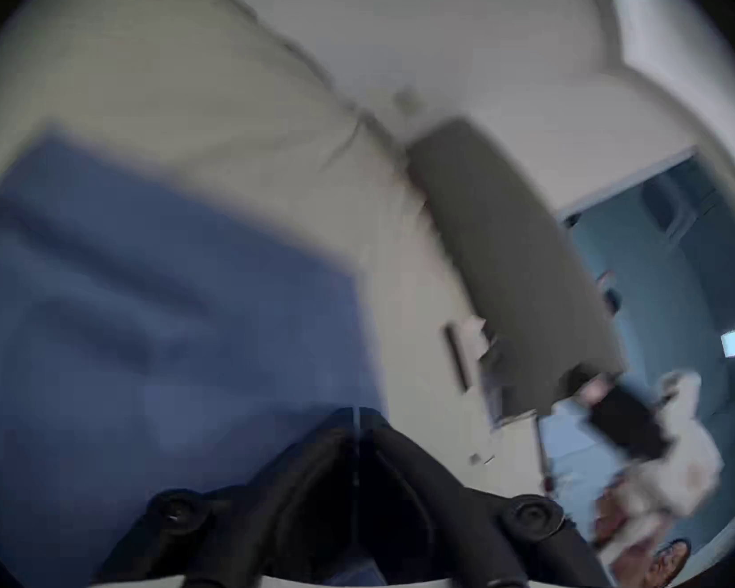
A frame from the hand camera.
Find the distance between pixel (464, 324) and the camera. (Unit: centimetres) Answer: 68.5 centimetres
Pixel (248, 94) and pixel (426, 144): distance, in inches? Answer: 49.6 inches
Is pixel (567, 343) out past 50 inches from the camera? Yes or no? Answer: no
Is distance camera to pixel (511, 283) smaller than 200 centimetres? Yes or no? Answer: yes
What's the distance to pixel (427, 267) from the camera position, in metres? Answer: 0.581 metres
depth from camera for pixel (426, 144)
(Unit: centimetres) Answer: 125.2 centimetres
